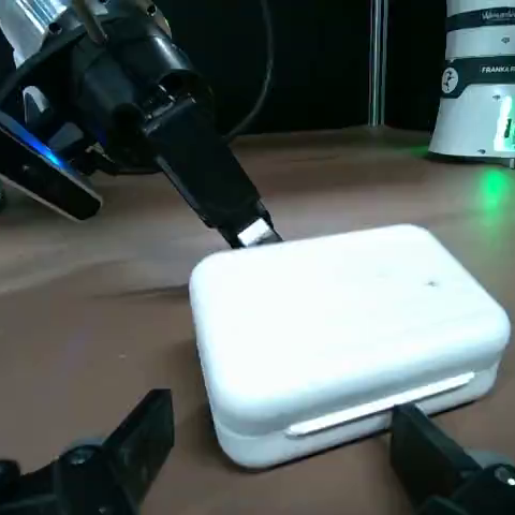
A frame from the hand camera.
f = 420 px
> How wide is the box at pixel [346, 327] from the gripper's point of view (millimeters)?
106 millimeters
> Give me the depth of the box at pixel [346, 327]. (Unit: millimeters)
139 millimeters
